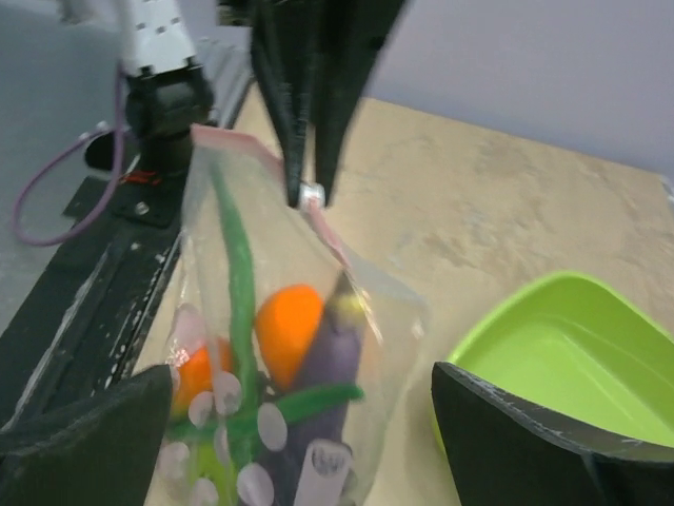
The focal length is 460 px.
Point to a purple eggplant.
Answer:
[328,358]

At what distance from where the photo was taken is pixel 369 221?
605 millimetres

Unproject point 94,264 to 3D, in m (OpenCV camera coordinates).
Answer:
(-0.259, 0.012, 0.469)

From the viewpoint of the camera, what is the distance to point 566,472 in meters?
0.073

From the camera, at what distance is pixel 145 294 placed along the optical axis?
1.539 ft

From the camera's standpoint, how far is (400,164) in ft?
2.252

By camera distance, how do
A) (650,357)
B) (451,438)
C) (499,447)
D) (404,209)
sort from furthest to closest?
(404,209), (650,357), (451,438), (499,447)

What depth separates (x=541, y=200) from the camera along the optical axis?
709 millimetres

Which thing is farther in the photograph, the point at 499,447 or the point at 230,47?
the point at 230,47

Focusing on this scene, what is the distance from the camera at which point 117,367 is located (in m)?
0.419

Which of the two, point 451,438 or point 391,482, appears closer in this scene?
point 451,438

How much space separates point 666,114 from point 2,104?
0.979 m

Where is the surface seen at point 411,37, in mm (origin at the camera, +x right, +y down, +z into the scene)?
(113, -330, 710)

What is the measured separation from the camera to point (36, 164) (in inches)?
20.71

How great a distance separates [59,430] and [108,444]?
0.014 meters

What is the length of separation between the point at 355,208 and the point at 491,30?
0.345m

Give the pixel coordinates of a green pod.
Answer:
[241,274]

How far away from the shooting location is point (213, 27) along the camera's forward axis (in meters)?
0.737

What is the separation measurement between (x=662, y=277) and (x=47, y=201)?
0.814m
